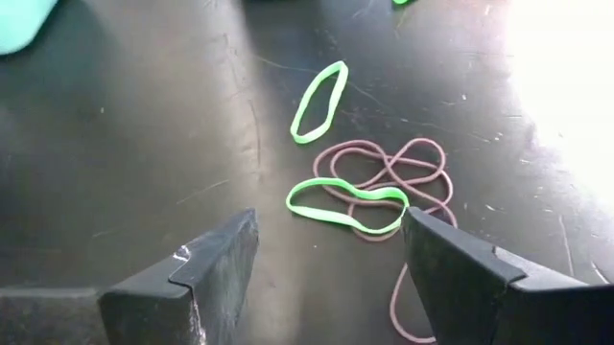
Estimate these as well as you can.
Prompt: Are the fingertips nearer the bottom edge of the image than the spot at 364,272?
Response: no

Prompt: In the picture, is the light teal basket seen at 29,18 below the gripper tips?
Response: no

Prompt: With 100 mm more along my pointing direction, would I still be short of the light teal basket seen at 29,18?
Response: yes

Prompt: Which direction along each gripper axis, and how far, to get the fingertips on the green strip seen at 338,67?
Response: 15 mm right, 46 mm up, 176 mm forward

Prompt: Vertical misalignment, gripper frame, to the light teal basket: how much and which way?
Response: 91 mm up

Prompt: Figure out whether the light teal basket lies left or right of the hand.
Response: left

